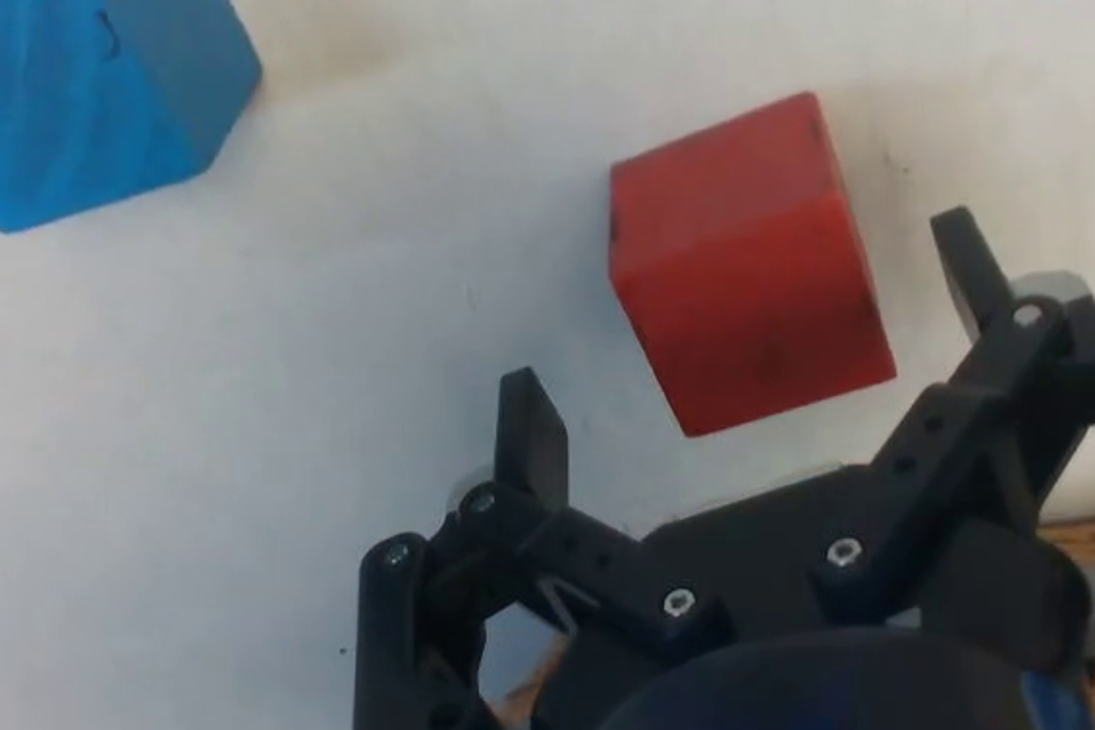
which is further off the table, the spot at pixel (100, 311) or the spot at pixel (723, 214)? The spot at pixel (723, 214)
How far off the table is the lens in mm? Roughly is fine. 257 mm
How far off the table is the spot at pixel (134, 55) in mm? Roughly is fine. 50 mm
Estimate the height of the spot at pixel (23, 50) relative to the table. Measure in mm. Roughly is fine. 51 mm
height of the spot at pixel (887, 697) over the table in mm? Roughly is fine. 186 mm
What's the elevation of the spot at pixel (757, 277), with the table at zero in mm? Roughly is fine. 54 mm
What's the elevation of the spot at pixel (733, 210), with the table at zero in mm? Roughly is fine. 45 mm
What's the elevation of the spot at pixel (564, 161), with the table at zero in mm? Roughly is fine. 0 mm
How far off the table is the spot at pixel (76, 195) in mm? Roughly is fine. 51 mm
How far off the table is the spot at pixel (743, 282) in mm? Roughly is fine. 54 mm
